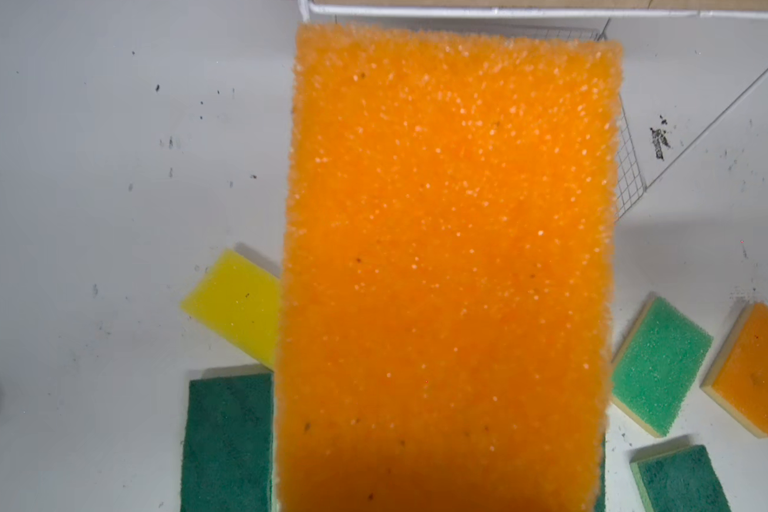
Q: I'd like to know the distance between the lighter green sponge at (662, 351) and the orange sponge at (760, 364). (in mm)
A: My estimate is 105 mm.
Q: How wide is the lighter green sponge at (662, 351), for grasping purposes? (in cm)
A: The lighter green sponge at (662, 351): about 7.5 cm.
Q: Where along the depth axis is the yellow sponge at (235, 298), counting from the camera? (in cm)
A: I'd say 36.4 cm.
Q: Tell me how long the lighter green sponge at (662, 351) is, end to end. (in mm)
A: That's around 119 mm.
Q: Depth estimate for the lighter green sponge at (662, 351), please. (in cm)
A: I'd say 39.6 cm.
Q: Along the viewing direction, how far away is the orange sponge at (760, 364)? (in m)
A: Somewhere near 0.403 m.
